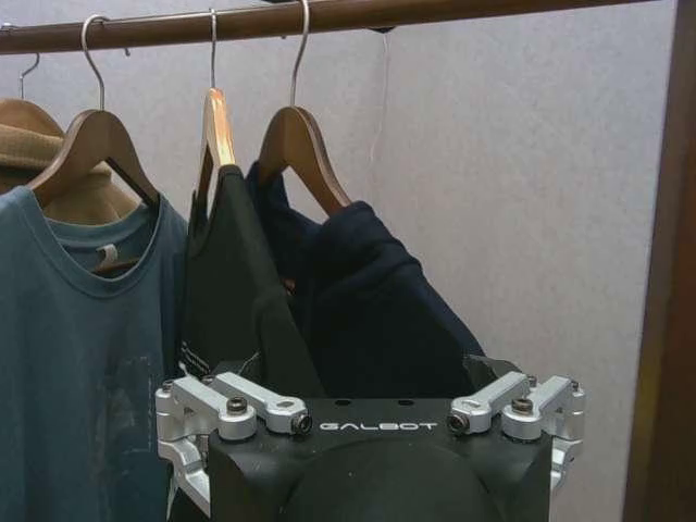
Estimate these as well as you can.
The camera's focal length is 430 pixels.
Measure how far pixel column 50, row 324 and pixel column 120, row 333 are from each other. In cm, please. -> Approximately 7 cm.
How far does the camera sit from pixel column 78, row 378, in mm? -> Somewhere near 378 mm.
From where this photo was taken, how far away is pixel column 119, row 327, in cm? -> The depth is 42 cm.
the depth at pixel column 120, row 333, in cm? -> I'd estimate 42 cm.
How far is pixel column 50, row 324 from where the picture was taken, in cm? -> Pixel column 50, row 324 sits about 36 cm away.
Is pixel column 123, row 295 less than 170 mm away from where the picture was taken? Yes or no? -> no
